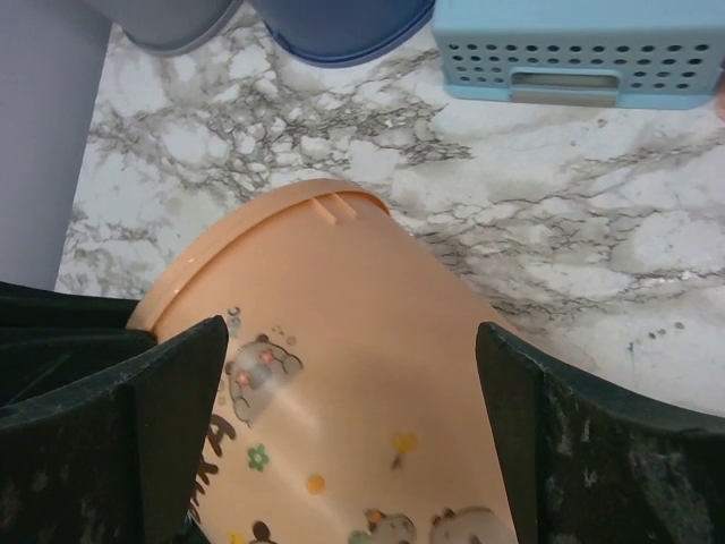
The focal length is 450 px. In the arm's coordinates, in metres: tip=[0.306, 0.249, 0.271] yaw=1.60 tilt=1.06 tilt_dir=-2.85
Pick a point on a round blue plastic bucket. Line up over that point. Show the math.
Round blue plastic bucket: at (329, 33)
Where the gripper would land: (415, 332)
Offset right in the image ~ -0.122 m
Offset up in the image ~ 0.281 m
Image right, in the arm's axes = (cos(yaw), sin(yaw)) = (cos(1.60), sin(1.60)) = (-0.029, 1.000)
Image up, in the arm's axes = (-sin(yaw), cos(yaw)) = (-1.000, -0.029)
Move = offset right * image right + offset up * image up = -0.122 * (-0.029, 1.000) + 0.281 * (-1.000, -0.029) = (-0.277, -0.130) m
Target = tip + move = (0.306, 0.249) + (-0.277, -0.130) = (0.029, 0.119) m
Length of the move = sqrt((-0.277)**2 + (-0.130)**2) = 0.306 m
Lined up before the move (within 0.02 m)? 0.306 >= 0.02, so no
